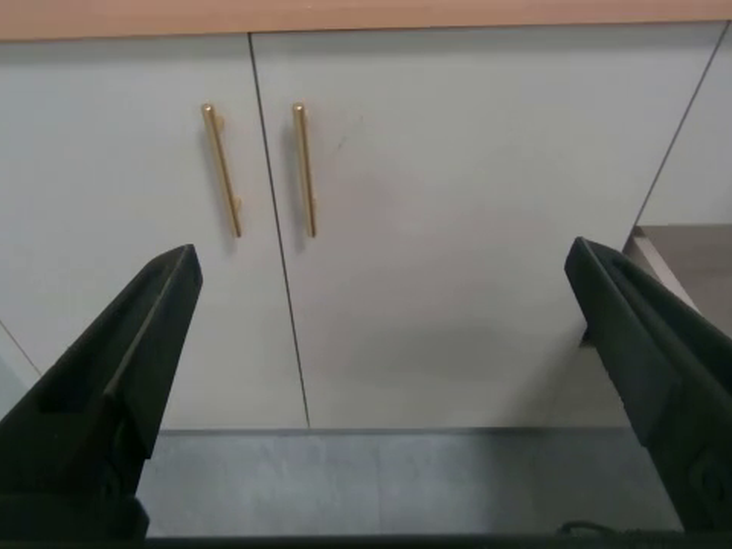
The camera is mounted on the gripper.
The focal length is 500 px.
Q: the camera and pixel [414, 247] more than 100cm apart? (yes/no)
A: No
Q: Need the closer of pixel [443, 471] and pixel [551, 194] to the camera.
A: Pixel [551, 194]
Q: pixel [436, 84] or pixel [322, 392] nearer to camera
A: Pixel [436, 84]
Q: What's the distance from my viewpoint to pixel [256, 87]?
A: Roughly 41.5cm
